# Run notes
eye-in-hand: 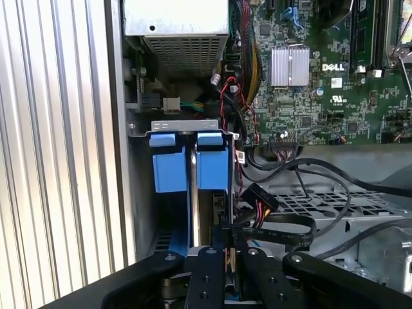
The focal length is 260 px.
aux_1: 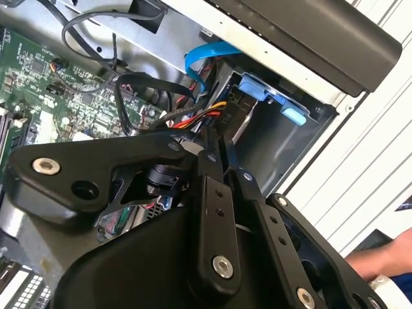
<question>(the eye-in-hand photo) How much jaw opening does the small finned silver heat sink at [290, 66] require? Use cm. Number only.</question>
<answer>4.6</answer>
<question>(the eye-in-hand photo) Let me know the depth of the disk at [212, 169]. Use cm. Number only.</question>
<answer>17.3</answer>
